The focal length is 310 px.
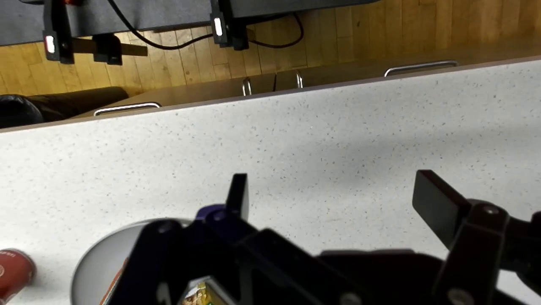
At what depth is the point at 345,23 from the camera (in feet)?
3.685

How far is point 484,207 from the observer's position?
112 mm

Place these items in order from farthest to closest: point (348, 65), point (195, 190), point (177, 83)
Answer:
point (177, 83)
point (348, 65)
point (195, 190)

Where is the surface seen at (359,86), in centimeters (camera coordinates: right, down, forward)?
(9.3, -6.7, 33.1)

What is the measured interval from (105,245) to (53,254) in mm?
82

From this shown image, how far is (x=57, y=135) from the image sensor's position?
0.352 metres

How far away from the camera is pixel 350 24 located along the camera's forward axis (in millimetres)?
1124

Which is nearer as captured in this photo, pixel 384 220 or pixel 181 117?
pixel 181 117

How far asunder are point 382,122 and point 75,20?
0.398m

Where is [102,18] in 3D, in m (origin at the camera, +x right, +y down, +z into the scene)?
(-0.215, -0.165, 0.390)

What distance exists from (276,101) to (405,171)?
17.2 cm

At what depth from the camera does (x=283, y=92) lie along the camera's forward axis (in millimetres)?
344

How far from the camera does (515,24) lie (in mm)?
1116

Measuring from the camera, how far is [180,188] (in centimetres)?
37.1

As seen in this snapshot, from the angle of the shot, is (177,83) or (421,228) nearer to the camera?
(421,228)

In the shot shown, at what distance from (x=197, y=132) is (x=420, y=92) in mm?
249

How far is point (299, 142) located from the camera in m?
0.351
